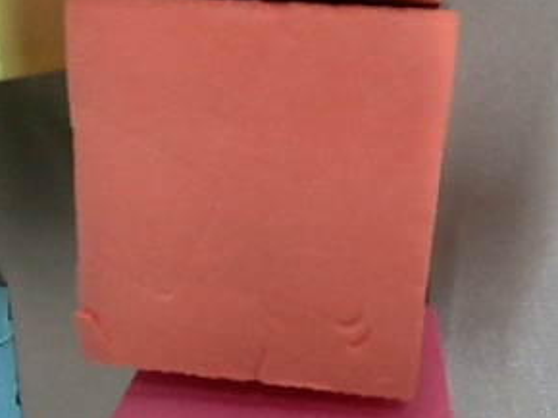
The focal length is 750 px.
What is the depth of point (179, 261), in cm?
11.8
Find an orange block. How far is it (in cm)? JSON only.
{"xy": [260, 139], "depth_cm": 11.0}
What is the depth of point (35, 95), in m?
0.18
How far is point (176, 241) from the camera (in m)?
0.12
